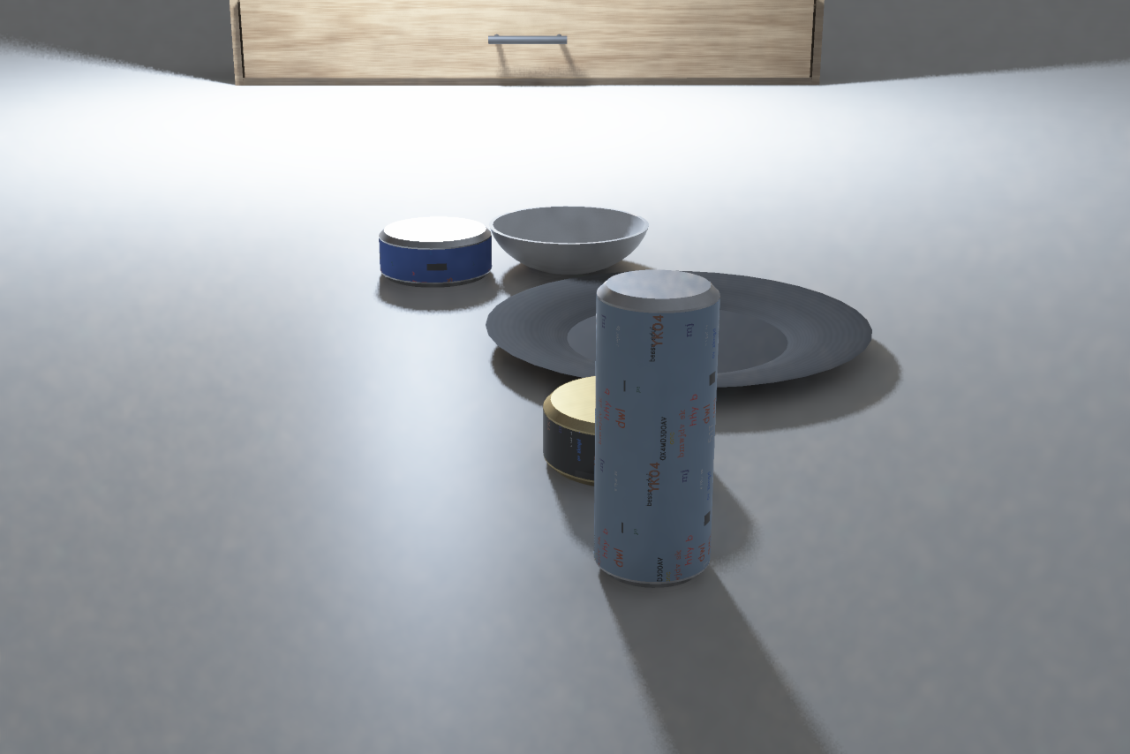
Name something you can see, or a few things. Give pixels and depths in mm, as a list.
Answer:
- can (655,426): 643 mm

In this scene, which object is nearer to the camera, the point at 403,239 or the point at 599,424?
the point at 599,424

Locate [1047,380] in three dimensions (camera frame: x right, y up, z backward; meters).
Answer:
(0.297, -0.002, -0.931)

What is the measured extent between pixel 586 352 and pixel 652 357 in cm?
33.6

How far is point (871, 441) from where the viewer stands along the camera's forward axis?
83.7cm

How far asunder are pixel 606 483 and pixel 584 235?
576mm

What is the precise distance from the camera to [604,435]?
0.659 m

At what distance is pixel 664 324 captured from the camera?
2.061 feet

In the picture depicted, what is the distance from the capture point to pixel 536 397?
2.958 ft

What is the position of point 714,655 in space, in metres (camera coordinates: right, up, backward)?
(0.061, -0.114, -0.618)

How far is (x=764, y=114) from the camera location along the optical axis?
1824mm

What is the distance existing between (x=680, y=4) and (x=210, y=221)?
89.0 centimetres

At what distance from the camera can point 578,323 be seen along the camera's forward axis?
1026 mm

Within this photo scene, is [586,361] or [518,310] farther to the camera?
[518,310]

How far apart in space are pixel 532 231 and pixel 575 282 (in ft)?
0.463

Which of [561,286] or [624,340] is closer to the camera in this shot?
[624,340]

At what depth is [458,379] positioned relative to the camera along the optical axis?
932 millimetres

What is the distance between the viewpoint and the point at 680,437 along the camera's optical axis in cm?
64.7
